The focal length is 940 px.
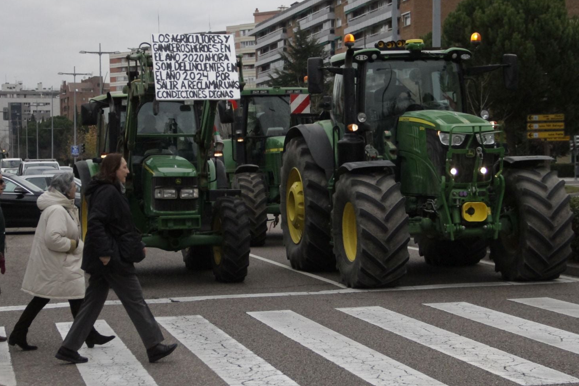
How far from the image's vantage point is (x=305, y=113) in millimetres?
18332

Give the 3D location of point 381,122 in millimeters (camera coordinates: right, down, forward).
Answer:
(1223, -940, 12502)

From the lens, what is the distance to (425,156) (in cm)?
1172

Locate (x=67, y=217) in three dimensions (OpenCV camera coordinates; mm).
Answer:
(-1921, 209, 8117)

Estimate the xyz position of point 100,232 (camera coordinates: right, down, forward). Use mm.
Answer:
(-1528, 317, 7579)

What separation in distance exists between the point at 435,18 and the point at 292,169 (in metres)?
8.11

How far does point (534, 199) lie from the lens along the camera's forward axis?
1151 cm

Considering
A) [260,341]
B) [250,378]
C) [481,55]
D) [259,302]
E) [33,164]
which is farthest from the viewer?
[481,55]

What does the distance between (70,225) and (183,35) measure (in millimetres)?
5363

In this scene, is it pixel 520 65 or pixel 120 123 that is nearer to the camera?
pixel 120 123

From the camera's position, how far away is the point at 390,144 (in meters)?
12.3

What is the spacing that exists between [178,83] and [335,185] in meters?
2.53

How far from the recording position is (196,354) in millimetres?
8018

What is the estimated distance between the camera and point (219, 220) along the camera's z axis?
12580mm

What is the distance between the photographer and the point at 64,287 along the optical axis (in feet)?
26.6

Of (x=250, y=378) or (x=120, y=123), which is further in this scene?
(x=120, y=123)

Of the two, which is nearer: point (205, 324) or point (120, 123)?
point (205, 324)

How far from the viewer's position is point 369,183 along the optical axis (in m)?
11.4

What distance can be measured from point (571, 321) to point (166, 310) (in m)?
4.32

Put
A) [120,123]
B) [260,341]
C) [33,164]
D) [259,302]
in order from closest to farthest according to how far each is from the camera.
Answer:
[260,341] → [259,302] → [120,123] → [33,164]

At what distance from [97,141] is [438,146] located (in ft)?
20.6

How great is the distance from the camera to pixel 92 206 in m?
7.69

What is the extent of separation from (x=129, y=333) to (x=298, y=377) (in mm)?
2590
